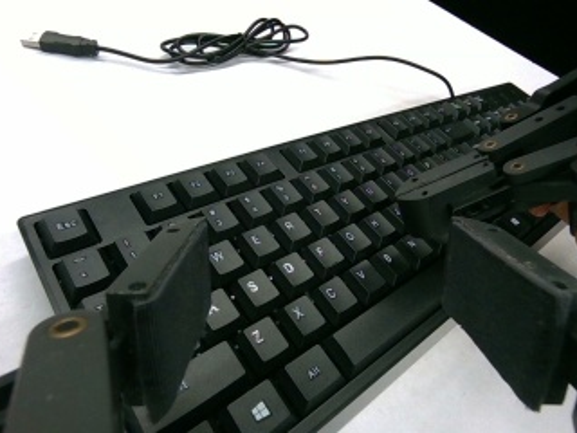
The depth at the spot at (448, 159) is 25.4 centimetres.
Measured in 3D, the distance from the spot at (540, 302) to the spot at (6, 304) is 17.3 centimetres.
Comparing how far the spot at (6, 304) and the spot at (330, 20) are from the camera, the nearer is the spot at (6, 304).
Measured from the camera, the spot at (276, 397) is 13.2 centimetres away.
Of the spot at (540, 302) and the spot at (309, 320), the camera is farther from the spot at (309, 320).
The camera sees the spot at (381, 300) at a depth of 16.9 centimetres.
The distance of the spot at (448, 159) from the spot at (381, 300) is about 12.9 centimetres.
